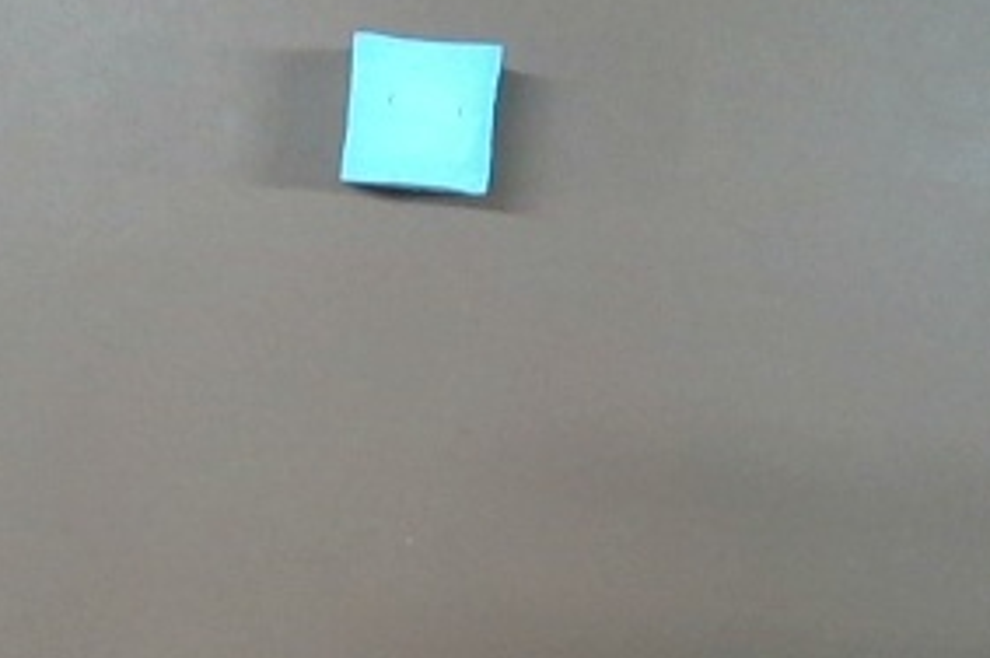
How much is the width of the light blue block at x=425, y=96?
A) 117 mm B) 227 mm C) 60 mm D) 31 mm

C

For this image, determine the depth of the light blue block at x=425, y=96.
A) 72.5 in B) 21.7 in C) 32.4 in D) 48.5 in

B

